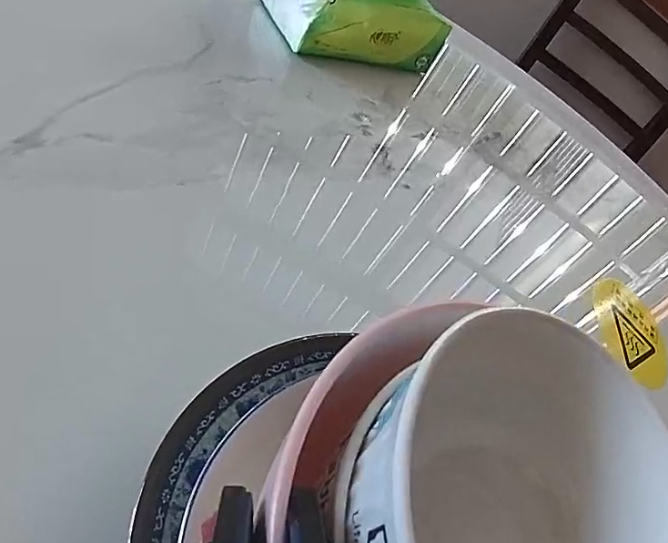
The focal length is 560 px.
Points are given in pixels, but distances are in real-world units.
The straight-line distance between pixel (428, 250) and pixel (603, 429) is nineteen centimetres.
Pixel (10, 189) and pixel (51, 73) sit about eleven centimetres from each other.
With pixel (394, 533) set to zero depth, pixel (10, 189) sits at fifteen centimetres.
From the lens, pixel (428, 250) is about thirty-four centimetres away.
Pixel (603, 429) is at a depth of sixteen centimetres.
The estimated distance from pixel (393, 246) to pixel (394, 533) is twenty-five centimetres.
